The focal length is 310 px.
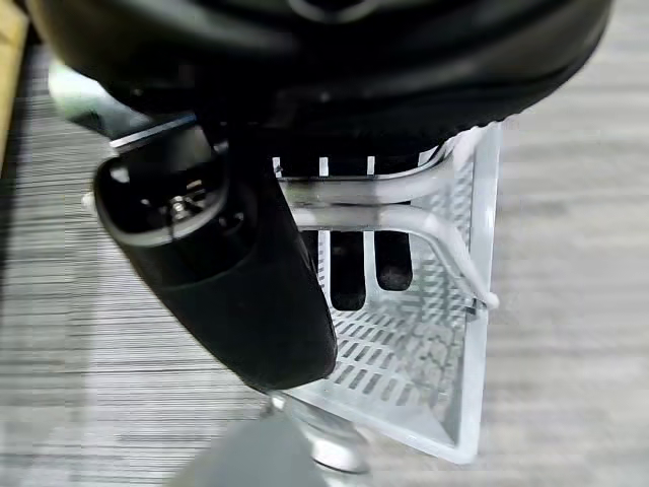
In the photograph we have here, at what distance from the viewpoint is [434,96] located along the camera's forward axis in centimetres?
5.3

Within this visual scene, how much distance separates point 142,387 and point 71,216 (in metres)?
0.41

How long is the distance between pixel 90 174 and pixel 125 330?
371 mm

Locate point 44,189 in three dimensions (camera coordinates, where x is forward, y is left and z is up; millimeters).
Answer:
(704, 649, 149)

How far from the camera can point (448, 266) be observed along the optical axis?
5.68 inches

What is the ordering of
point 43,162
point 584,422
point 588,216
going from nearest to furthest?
point 584,422, point 588,216, point 43,162

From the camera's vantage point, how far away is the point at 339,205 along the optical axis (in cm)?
9.7

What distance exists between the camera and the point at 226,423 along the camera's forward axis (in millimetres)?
587

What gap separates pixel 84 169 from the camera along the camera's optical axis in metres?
0.71

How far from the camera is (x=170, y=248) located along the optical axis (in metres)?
0.05

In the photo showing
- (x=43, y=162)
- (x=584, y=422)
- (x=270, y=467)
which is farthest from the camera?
(x=43, y=162)

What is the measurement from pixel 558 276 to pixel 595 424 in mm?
272

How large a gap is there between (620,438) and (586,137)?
598 millimetres

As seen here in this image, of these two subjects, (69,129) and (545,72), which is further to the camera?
(69,129)

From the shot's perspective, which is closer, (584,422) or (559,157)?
(584,422)

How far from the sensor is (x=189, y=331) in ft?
0.22

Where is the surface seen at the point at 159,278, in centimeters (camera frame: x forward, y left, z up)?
(5.4, 2.9, -0.4)

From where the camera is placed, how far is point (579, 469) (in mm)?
536

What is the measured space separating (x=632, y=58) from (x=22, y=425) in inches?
61.21

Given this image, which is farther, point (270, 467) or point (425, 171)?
point (270, 467)

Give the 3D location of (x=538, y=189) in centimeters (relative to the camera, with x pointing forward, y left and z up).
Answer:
(64.2, -44.7, 13.5)

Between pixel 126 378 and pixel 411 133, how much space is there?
74.4 centimetres

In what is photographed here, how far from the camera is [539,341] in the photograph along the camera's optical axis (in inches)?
22.90
